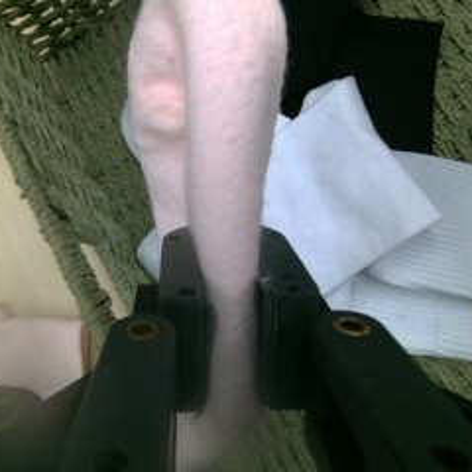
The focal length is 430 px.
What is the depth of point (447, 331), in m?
0.210
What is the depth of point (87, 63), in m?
0.274
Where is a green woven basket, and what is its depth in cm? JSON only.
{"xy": [42, 48], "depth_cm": 26.6}
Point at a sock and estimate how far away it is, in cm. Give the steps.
Location: (457, 260)
Edges: (441, 292), (466, 164)
Apparent size = √((466 − 441)² + (292 − 164)²) = 130 px
True size ≈ 6.7 cm
Distance = focal length × true size ÷ apparent size = 430 × 6.7 ÷ 130 = 22.2 cm
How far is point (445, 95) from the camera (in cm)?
22.9
